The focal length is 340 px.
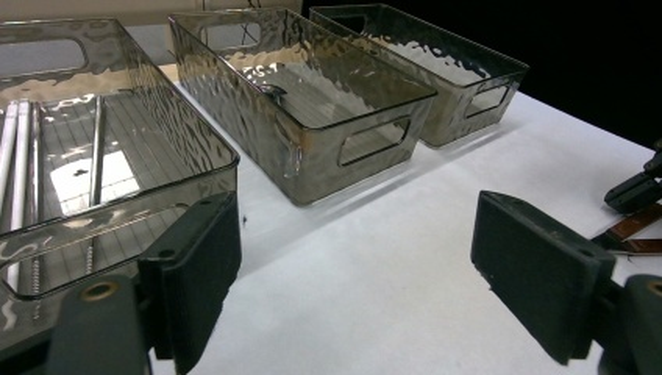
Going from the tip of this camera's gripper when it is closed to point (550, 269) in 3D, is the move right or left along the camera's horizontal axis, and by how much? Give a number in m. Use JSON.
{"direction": "right", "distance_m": 0.035}

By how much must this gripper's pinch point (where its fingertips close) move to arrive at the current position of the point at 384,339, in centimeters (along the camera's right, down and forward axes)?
(2.3, 8.7, 9.4)

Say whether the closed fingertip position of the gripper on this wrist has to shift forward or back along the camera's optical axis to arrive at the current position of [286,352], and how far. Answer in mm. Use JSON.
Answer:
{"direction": "forward", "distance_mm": 79}

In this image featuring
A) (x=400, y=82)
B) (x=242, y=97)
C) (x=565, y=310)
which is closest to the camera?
(x=565, y=310)

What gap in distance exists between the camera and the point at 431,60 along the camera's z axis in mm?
509

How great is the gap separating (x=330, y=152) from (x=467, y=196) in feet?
0.507

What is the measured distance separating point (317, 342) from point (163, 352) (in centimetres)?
14.5

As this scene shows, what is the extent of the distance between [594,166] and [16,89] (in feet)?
2.056

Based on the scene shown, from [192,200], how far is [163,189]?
21 millimetres

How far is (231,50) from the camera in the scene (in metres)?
0.437

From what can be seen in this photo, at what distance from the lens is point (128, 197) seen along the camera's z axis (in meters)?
0.162

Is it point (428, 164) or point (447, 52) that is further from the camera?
point (447, 52)

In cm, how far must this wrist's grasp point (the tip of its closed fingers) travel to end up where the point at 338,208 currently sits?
17.4

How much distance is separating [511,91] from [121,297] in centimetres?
46.2

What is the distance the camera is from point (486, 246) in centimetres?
8.8

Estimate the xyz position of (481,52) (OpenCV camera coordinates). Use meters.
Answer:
(0.204, -0.180, 0.450)

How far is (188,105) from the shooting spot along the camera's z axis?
232 mm

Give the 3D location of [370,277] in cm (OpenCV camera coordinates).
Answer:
(2.9, 6.4, 24.0)

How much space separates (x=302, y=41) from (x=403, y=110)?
0.735 ft

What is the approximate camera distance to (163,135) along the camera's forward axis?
322 mm

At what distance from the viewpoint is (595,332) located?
6.4 centimetres

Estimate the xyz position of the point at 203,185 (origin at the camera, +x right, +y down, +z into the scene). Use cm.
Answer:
(-6.9, -0.1, 18.6)

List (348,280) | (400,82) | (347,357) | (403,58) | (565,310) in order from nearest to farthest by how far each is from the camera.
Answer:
(565,310), (347,357), (348,280), (400,82), (403,58)

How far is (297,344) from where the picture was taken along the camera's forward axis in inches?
7.73

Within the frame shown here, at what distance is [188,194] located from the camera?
183 mm

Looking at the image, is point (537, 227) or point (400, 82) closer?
point (537, 227)

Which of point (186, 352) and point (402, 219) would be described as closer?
point (186, 352)
